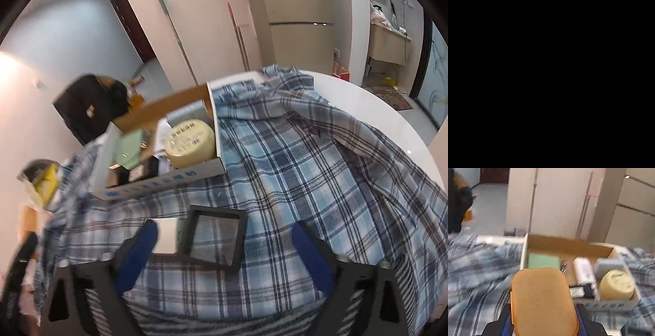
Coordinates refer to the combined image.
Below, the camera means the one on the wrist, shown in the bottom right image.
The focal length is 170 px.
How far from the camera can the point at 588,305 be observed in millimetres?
283

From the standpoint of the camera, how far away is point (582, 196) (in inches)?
66.21

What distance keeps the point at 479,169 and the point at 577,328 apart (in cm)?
457.6

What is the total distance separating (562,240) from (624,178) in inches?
41.58

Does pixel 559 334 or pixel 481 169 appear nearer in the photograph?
pixel 559 334

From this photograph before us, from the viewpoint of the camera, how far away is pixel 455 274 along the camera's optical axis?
28.8cm

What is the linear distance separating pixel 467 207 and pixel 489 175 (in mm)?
3111

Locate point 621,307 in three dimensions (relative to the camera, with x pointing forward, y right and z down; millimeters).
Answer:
(299, 139, 107)

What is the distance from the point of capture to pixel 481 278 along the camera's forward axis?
0.307m

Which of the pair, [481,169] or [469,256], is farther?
[481,169]

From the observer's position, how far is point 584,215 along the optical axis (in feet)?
5.105

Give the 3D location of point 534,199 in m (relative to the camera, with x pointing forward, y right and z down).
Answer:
(1.674, -0.173, -0.547)

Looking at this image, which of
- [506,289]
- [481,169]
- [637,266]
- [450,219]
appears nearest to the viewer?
[506,289]

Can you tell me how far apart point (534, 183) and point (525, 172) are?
14.8 centimetres

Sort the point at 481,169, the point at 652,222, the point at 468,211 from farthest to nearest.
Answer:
1. the point at 481,169
2. the point at 468,211
3. the point at 652,222

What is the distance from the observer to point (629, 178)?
1130 mm

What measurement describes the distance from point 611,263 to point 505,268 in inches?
9.26

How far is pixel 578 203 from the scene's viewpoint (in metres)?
1.720

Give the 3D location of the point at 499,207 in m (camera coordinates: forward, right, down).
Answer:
(2.643, -0.851, -0.757)

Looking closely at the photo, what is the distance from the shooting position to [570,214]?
1786 millimetres

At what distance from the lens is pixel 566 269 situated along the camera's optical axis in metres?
0.385

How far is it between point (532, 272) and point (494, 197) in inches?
130.87

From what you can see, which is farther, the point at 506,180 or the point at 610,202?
the point at 506,180
